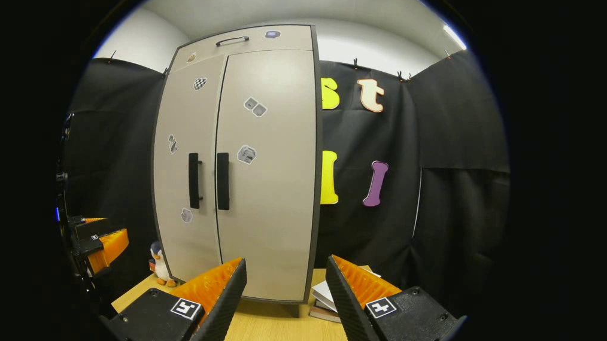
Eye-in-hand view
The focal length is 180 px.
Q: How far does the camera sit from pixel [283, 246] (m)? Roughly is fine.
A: Roughly 0.41 m from the viewpoint.
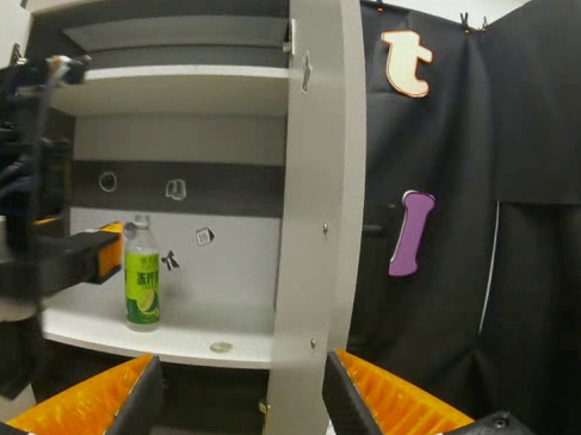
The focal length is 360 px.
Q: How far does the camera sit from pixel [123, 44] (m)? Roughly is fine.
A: Roughly 0.64 m from the viewpoint.
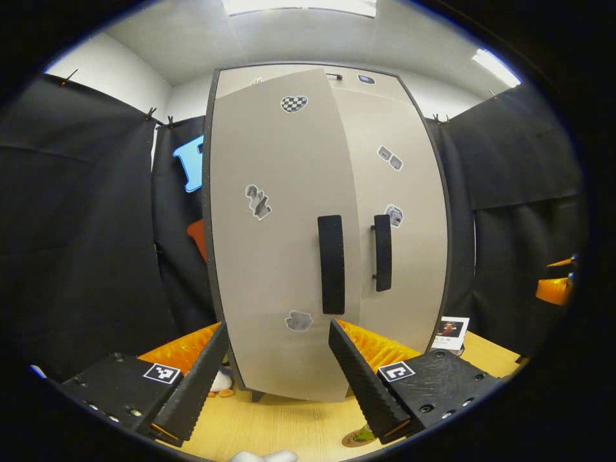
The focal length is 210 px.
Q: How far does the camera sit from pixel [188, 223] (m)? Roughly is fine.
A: Roughly 0.92 m from the viewpoint.
